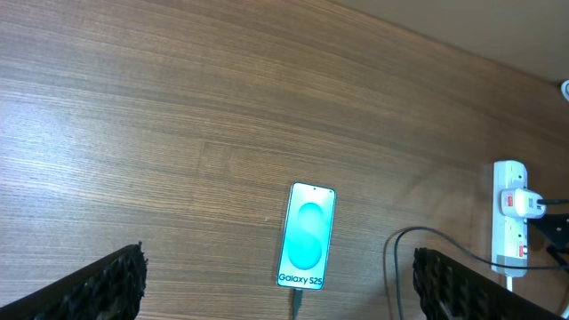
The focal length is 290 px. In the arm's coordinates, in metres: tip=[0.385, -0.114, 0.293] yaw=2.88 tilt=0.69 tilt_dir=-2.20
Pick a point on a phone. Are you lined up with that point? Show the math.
Phone: at (307, 234)
Where the gripper would land if lowered straight down: (217, 224)
Error right in the picture ≈ 0.127 m
Error up in the picture ≈ -0.014 m
Picture right, in the arm's axes = (cos(yaw), sin(yaw)) = (cos(2.88), sin(2.88)) = (-0.966, 0.259)
Picture up, in the arm's axes = (-sin(yaw), cos(yaw)) = (-0.259, -0.966)
Move = error right * picture right + error up * picture up = 0.127 * (-0.966, 0.259) + (-0.014) * (-0.259, -0.966) = (-0.119, 0.046) m
New position = tip + move = (0.385, -0.114) + (-0.119, 0.046) = (0.266, -0.068) m
Length of the move = sqrt((-0.119)^2 + 0.046^2) = 0.128 m
Lined up (within 0.02 m)? 0.128 >= 0.02, so no
